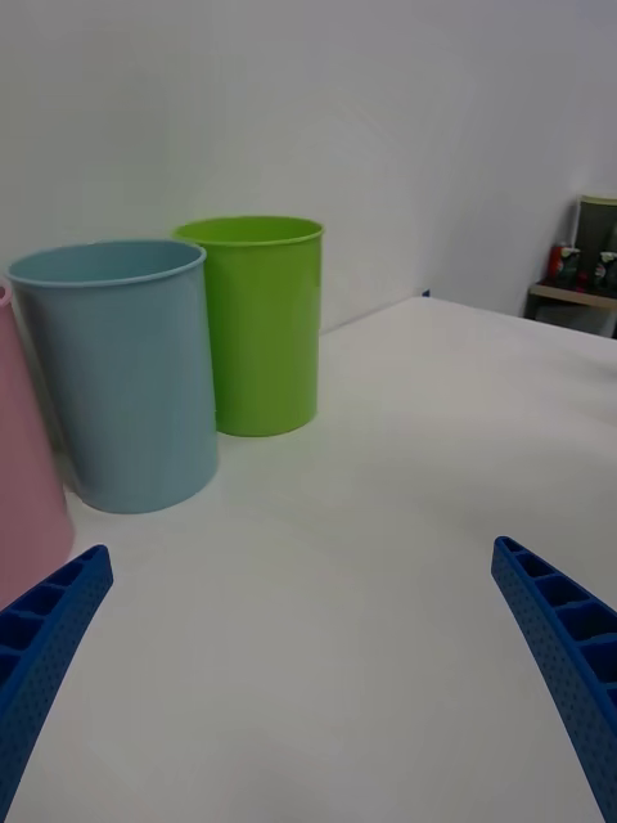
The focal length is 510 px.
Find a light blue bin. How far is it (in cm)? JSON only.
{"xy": [122, 352], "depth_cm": 39.9}
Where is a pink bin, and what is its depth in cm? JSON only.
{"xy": [35, 527], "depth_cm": 38.4}
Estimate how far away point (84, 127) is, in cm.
47.6
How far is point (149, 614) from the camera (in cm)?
38.4
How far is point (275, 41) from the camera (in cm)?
59.2
